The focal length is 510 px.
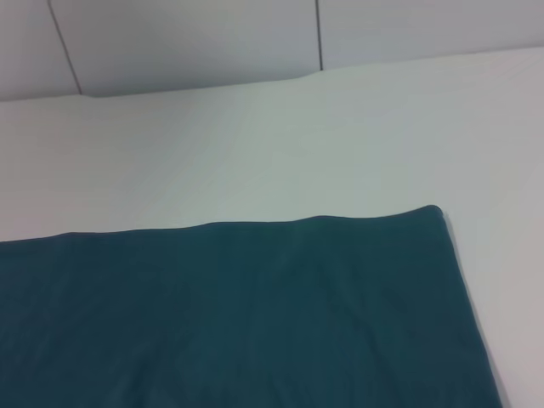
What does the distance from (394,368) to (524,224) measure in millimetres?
189

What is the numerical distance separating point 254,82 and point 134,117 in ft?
0.635

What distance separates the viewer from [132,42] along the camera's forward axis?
2.586ft

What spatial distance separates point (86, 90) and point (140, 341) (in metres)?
0.581

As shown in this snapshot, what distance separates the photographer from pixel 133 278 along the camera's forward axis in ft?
1.446

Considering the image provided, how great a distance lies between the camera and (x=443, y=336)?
1.142 ft

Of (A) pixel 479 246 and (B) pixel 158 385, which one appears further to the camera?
(A) pixel 479 246

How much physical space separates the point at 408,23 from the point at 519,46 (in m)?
0.165

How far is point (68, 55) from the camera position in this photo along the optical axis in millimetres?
808

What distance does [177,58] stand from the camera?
796 millimetres

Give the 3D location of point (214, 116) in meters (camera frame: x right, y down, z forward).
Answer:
(-0.086, -0.121, 0.706)

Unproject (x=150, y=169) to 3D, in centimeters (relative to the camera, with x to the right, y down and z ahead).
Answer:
(-14.8, -4.2, 60.4)

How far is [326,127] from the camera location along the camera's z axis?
632 millimetres

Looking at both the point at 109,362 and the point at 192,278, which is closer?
the point at 109,362

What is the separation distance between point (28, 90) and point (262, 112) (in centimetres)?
42.1

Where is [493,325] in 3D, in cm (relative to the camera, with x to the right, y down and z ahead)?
(14.7, 8.2, 35.3)

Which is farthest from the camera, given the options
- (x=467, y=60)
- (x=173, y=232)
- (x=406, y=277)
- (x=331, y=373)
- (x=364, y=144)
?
(x=467, y=60)

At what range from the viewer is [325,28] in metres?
0.748

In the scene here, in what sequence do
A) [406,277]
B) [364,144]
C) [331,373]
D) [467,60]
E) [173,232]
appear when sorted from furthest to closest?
1. [467,60]
2. [364,144]
3. [173,232]
4. [406,277]
5. [331,373]

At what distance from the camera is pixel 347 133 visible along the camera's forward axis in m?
0.612

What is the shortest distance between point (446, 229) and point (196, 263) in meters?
0.215

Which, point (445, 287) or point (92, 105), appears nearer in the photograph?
point (445, 287)

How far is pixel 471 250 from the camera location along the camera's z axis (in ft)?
1.370
